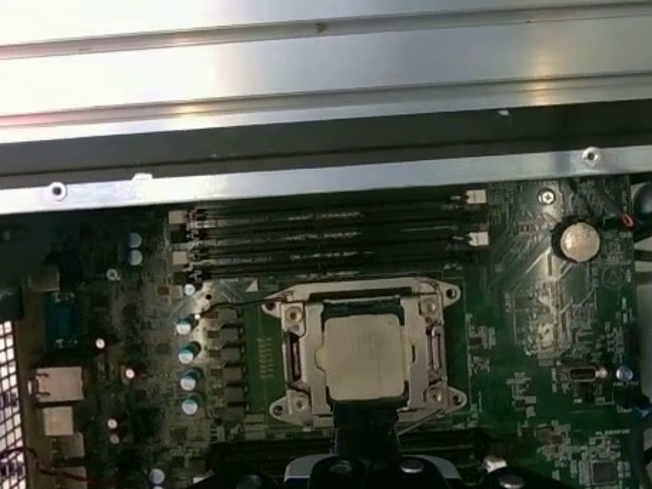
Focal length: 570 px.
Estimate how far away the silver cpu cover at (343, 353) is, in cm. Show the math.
Real size: about 8.2 cm
Opposite edges: (285, 358), (443, 347)
Apparent size = sqrt((443 - 285)^2 + (358 - 347)^2) = 158 px
Distance from the camera = focal length * real size / apparent size = 570 * 8.2 / 158 = 29.6 cm
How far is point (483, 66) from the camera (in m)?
0.316
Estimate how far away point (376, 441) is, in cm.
13.4
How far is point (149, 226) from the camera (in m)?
0.297
